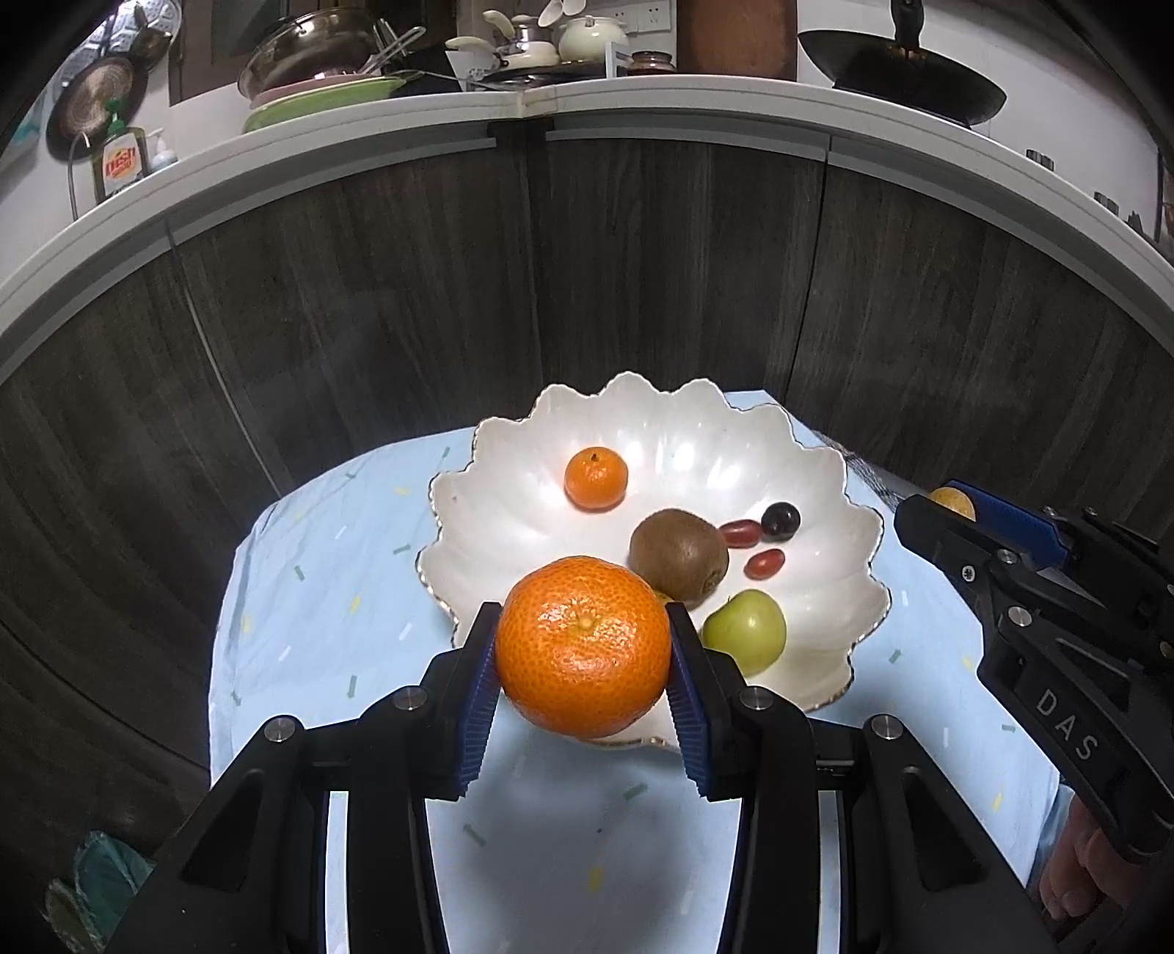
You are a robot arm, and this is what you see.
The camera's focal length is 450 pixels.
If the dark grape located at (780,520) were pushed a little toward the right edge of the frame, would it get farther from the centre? yes
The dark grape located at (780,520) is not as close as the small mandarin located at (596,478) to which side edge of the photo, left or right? left
